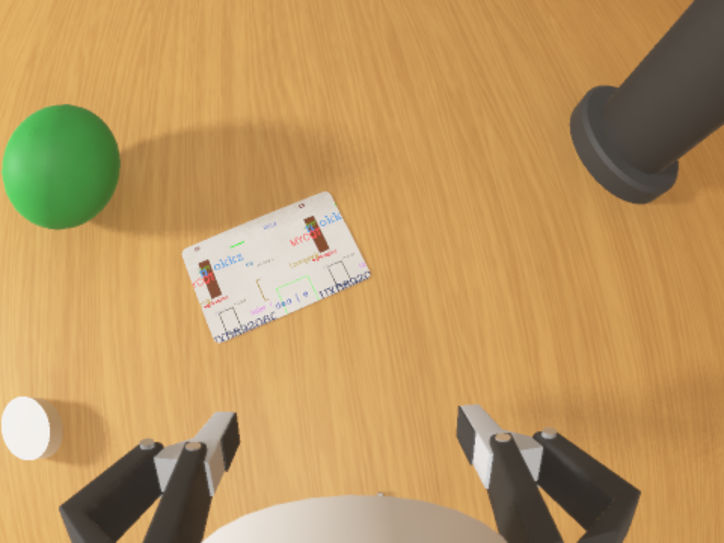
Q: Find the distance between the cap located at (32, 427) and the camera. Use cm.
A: 17.0
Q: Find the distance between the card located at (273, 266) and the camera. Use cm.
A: 22.3
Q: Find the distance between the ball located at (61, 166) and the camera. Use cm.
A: 16.6
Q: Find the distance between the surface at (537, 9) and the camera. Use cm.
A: 31.6
